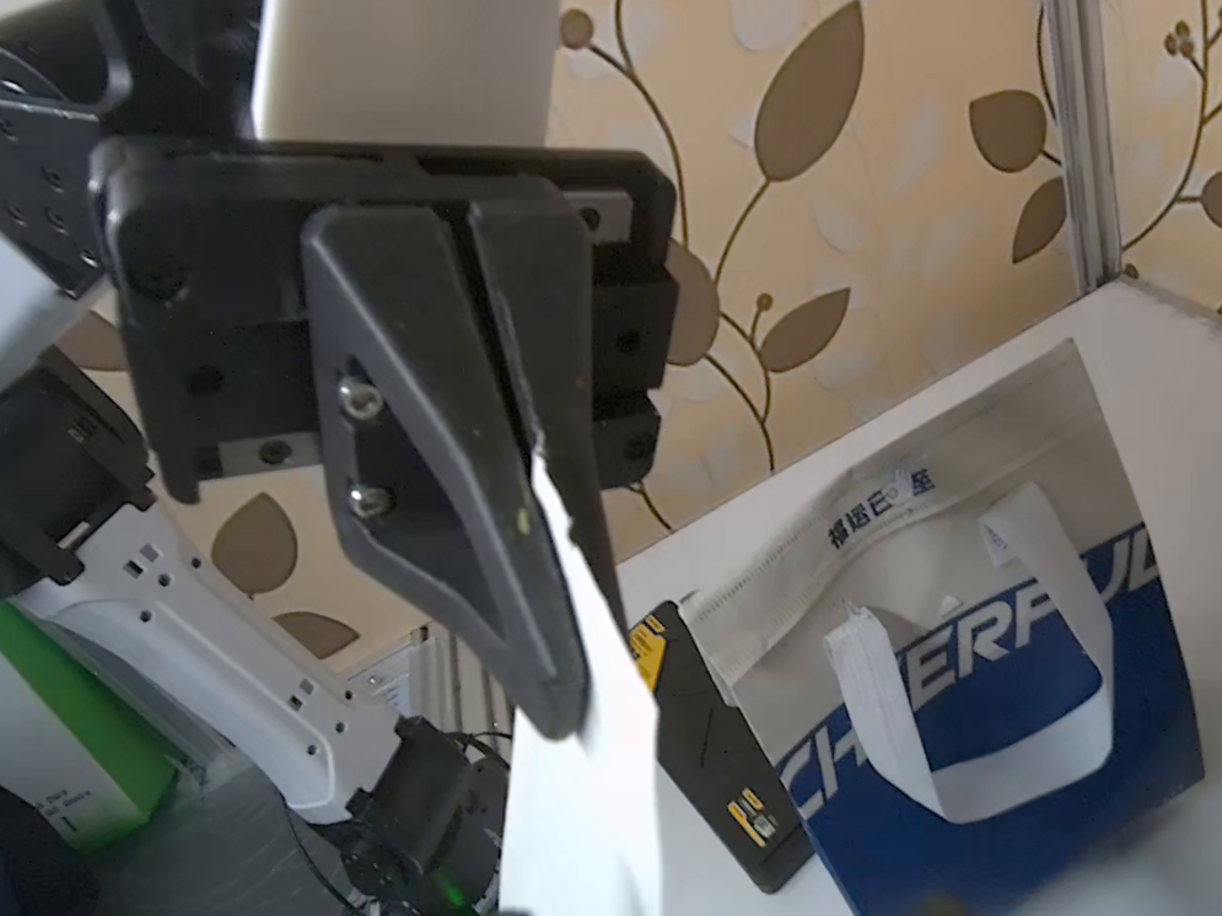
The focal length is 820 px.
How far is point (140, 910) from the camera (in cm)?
71.4
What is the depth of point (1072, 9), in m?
0.74
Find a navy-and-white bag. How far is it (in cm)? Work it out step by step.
Pixel: (946, 642)
Opposite edges: (781, 775), (1154, 556)
Apparent size = sqrt((1154 - 781)^2 + (775 - 556)^2) = 433 px
True size ≈ 18.7 cm
Distance = focal length * true size / apparent size = 820 * 18.7 / 433 = 35.4 cm
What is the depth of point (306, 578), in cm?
79.6
